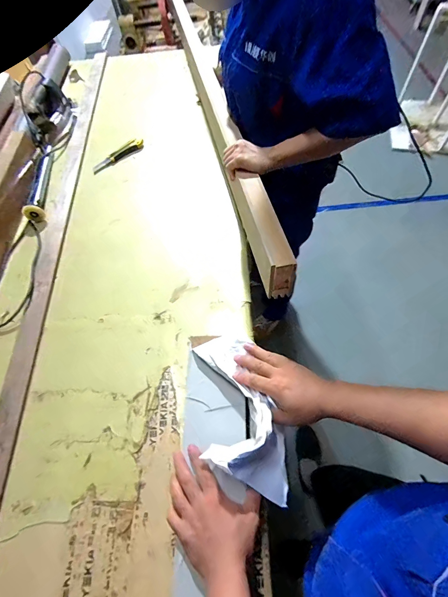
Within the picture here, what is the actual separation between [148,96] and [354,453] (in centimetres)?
163.8

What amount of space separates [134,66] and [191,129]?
0.52m

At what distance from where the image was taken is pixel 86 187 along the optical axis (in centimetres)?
94.4

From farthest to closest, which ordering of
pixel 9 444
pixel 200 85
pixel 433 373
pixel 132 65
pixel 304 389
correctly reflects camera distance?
pixel 433 373 > pixel 132 65 > pixel 200 85 > pixel 9 444 > pixel 304 389

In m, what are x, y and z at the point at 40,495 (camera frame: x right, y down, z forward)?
(-0.341, 0.367, 0.544)

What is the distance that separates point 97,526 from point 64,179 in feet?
3.10

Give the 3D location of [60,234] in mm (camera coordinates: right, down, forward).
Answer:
(-479, -189, 860)

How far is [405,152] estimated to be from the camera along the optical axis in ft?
7.03

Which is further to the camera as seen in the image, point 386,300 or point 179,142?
point 386,300

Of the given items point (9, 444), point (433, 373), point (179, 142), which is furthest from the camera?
point (433, 373)

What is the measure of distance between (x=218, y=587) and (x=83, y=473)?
0.32m

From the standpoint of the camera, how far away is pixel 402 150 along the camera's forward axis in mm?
2154

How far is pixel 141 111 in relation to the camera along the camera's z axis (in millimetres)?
1097

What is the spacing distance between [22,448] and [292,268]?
63.0cm

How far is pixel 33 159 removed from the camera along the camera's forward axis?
1.01m

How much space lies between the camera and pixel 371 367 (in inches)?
76.27

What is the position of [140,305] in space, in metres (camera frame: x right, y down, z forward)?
(-0.205, 0.016, 0.717)

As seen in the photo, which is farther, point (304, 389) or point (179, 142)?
point (179, 142)

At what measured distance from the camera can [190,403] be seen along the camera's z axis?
550 millimetres

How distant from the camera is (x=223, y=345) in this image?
578mm

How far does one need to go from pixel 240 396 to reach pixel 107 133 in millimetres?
1006

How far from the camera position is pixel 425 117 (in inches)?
86.43

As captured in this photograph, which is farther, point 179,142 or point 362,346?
point 362,346
